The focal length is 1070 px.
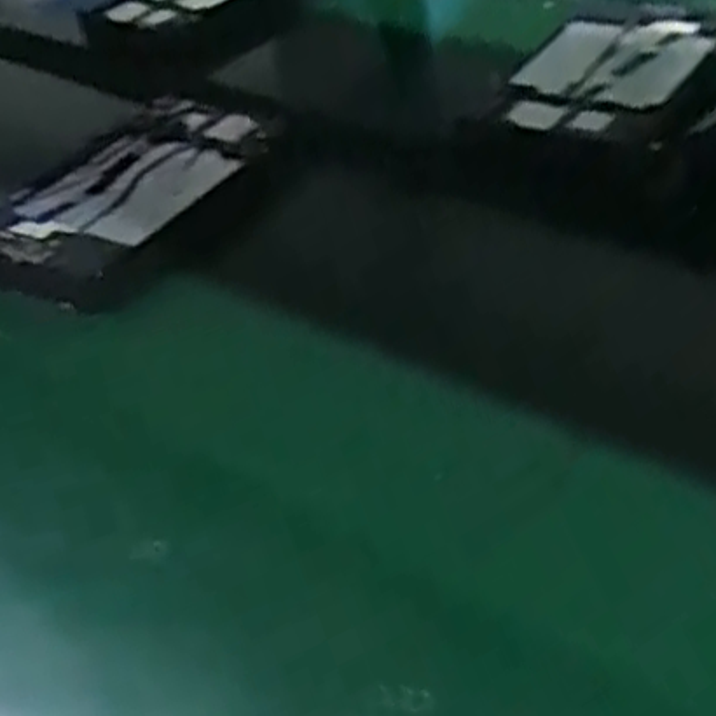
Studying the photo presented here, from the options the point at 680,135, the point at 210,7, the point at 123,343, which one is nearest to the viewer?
the point at 680,135

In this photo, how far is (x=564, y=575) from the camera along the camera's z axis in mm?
822

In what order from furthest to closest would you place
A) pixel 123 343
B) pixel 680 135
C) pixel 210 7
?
pixel 210 7, pixel 123 343, pixel 680 135

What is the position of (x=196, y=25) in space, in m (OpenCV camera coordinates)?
(-0.180, -0.372, 1.218)

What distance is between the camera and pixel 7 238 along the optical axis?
805 millimetres

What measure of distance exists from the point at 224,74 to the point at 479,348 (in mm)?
630

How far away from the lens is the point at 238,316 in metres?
0.85

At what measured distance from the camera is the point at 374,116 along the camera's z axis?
1189 millimetres

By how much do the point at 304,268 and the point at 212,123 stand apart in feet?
0.58

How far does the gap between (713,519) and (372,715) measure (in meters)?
0.35

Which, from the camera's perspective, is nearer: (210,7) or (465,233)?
(465,233)

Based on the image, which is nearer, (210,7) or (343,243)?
(343,243)

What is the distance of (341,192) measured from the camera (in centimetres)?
83.1

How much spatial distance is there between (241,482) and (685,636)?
0.39 m

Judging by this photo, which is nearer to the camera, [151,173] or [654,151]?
[654,151]

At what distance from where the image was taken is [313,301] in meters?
0.84

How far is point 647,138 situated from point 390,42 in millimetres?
468

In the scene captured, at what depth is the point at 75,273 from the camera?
0.80m

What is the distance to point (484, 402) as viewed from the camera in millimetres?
810

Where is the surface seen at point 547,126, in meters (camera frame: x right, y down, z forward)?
(0.147, -0.179, 0.827)

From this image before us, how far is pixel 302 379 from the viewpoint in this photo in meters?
0.89

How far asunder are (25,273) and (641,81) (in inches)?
19.92

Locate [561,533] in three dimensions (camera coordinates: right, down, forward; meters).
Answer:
(0.156, 0.135, 0.811)
